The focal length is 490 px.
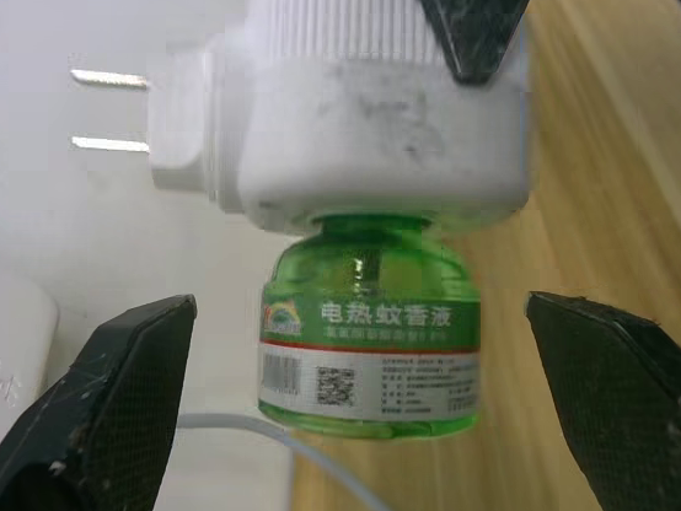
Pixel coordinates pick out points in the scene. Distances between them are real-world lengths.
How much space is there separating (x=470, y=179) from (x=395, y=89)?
0.017 metres

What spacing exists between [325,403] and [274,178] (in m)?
0.037

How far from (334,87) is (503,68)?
2.4cm

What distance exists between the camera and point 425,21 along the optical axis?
0.068 m

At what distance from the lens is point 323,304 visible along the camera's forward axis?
0.260 feet

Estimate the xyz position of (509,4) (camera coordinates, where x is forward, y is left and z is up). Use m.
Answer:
(0.068, -0.023, 0.035)

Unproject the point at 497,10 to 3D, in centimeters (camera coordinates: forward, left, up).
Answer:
(6.7, -2.1, 3.4)

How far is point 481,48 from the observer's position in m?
0.066

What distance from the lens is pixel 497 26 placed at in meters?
0.067

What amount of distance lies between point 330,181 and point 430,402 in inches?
1.59

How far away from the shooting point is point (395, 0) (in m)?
0.069

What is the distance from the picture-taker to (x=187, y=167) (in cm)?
8.1

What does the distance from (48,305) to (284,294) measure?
0.460 ft

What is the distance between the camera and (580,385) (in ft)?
0.273

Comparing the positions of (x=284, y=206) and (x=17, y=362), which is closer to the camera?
(x=284, y=206)

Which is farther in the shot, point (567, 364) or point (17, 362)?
point (17, 362)

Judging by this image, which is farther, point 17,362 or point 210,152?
point 17,362

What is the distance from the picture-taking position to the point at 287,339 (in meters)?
0.083

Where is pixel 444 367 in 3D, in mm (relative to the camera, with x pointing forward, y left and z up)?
(82, -17, -19)

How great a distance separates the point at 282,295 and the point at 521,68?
0.170 ft

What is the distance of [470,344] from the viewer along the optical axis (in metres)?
0.087
